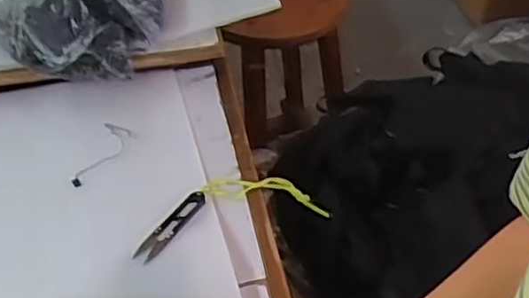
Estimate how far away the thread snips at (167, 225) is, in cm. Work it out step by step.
Endpoints: (201, 190), (137, 257)
Actual size ≈ 9.3 cm
Size in pixels = √((201 − 137)² + (257 − 190)²) = 93 px
Focal length ≈ 660 px
Depth = focal length × actual size ÷ size in pixels = 660 × 9.3 ÷ 93 = 66.0 cm
